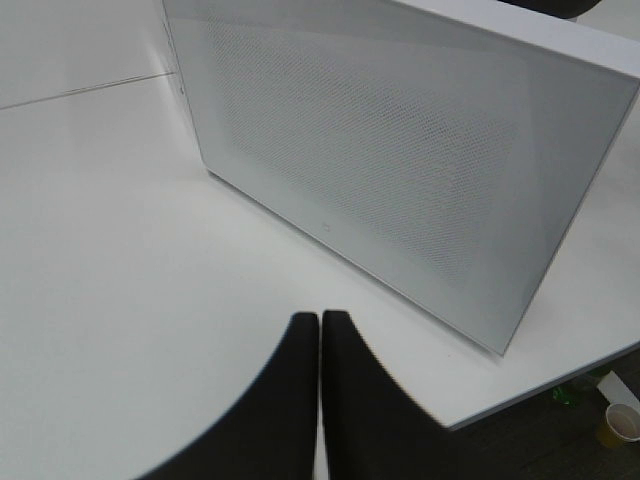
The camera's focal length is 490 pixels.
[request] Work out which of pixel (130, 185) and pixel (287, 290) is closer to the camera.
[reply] pixel (287, 290)
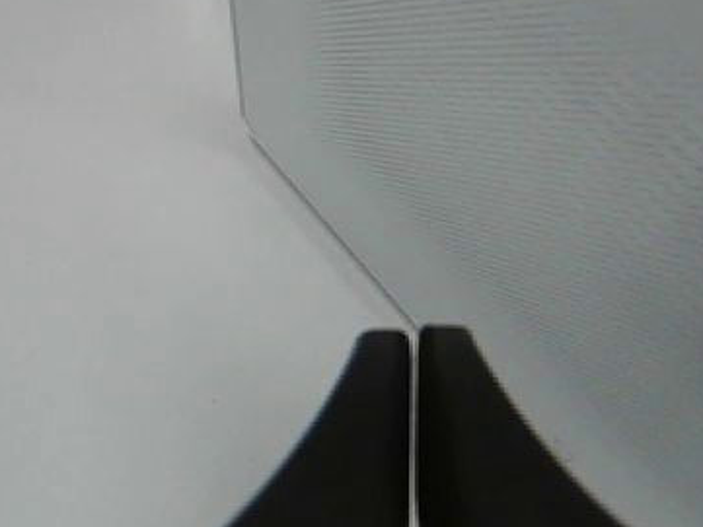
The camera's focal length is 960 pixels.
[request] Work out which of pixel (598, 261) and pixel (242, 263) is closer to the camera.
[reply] pixel (598, 261)
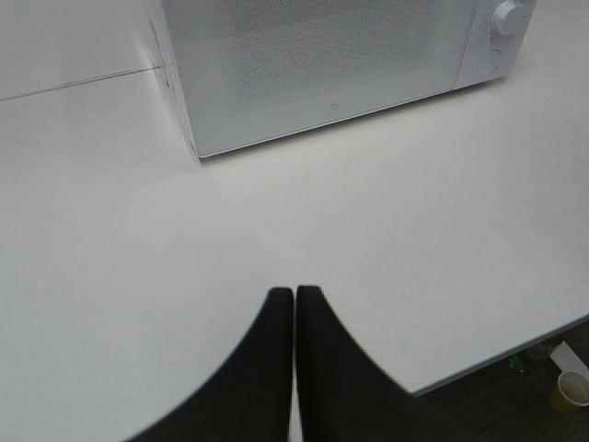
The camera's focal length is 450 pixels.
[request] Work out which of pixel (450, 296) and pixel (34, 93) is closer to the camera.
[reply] pixel (450, 296)
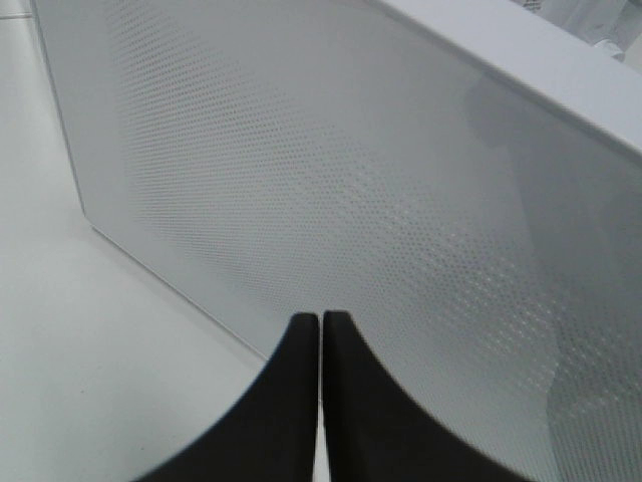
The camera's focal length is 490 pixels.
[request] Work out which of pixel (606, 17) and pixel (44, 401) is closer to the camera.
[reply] pixel (44, 401)
